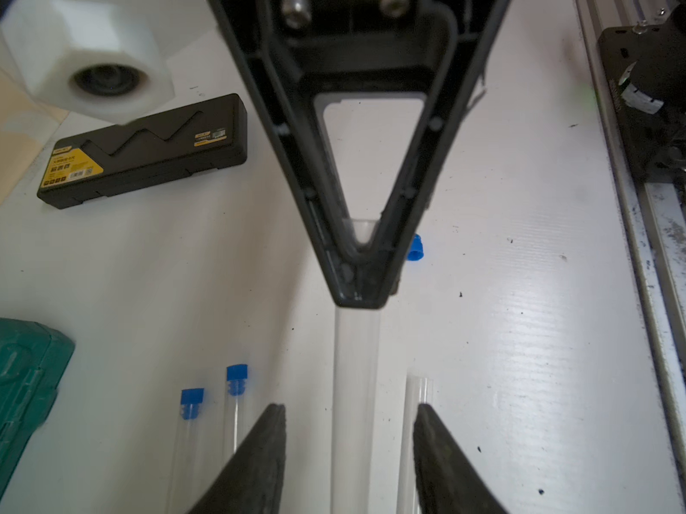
Q1. Is the test tube at (184,461) rightward of where the gripper currently is?
1. Yes 2. No
A1. 2. No

Q2. gap between jaw tips and the black case at (181,141)?
1. 334.9 cm 2. 157.7 cm 3. 35.0 cm 4. 74.3 cm
A2. 3. 35.0 cm

Q3. My camera shows the test tube at (184,461); should I move up or down in this frame to point straight at it?
1. down 2. up
A3. 1. down

Q4. does the gripper need to shift left to line up with the blue stopper at (192,395)
1. No 2. Yes
A4. 2. Yes

